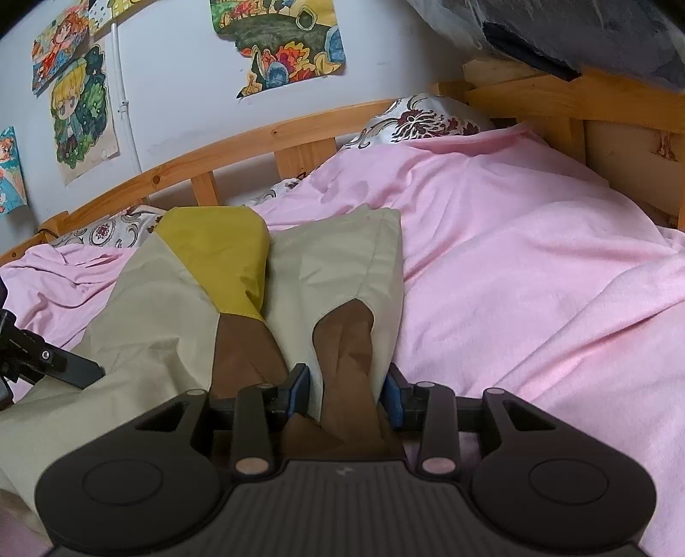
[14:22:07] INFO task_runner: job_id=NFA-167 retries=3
(1) Estimate the distance between the camera and the spot at 540,427.
Solution: Roughly 66 mm.
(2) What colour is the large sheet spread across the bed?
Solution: Light pink
(3) I'm trying to figure out how much farther back the spot at 264,240 is than the garment at 180,300. Any idea?
Solution: I'd say 53 mm.
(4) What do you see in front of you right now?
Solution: My gripper is holding a piece of multicoloured fabric above a bed with a wooden frame, and there are colourful drawings on the wall behind it.
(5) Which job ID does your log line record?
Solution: The log line records job ID NFA-167.
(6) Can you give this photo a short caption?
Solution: Gripper holding fabric over a bed
